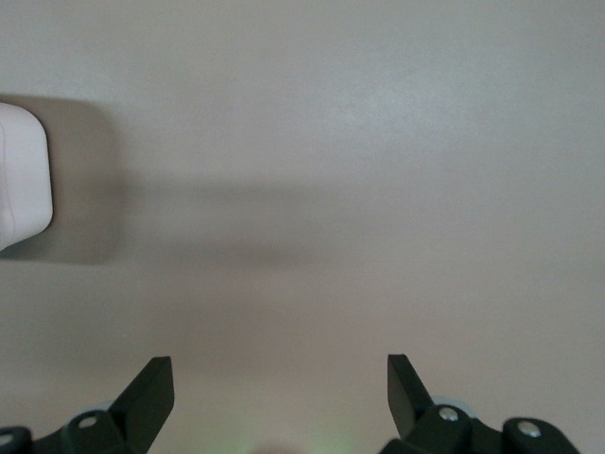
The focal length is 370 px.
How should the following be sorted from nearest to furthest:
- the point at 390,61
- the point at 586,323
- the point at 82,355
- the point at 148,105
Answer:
the point at 390,61 → the point at 148,105 → the point at 586,323 → the point at 82,355

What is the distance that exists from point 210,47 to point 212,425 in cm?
62.7

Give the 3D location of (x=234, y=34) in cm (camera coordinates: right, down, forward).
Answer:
(-9.7, -26.9, 50.3)

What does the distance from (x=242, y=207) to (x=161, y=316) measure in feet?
0.776

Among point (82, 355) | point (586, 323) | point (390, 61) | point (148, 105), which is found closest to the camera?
point (390, 61)

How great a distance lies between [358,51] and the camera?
0.499 meters

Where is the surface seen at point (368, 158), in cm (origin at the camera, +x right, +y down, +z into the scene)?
(9.2, -10.2, 53.2)

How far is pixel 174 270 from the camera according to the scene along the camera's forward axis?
0.590m

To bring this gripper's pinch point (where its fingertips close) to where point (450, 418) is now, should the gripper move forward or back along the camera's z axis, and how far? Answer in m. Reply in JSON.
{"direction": "back", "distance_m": 0.062}

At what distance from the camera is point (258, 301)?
594 mm

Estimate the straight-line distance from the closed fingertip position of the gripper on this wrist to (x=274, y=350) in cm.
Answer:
47.4

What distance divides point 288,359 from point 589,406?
1.651 feet

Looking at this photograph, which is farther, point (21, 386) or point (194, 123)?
point (21, 386)

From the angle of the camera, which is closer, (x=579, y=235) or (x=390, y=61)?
(x=390, y=61)

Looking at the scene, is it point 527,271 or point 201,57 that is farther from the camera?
point 527,271

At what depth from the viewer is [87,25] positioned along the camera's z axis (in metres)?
0.511

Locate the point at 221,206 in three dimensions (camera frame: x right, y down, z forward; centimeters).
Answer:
(-12.7, -3.4, 56.1)

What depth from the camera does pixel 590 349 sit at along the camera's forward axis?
578 millimetres

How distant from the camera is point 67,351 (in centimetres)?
63.8

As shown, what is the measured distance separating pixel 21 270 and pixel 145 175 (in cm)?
28.0

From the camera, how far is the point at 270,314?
0.598m

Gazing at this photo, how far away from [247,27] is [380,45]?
0.185 meters

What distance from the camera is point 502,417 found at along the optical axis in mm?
616

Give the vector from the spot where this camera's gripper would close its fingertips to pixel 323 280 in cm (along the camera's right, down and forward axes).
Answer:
(4.1, 2.2, 41.5)

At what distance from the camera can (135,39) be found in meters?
0.511

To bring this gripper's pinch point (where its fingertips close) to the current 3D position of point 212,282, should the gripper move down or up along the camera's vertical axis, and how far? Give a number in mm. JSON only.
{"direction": "down", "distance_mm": 27}

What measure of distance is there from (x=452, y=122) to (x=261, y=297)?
38.9 centimetres
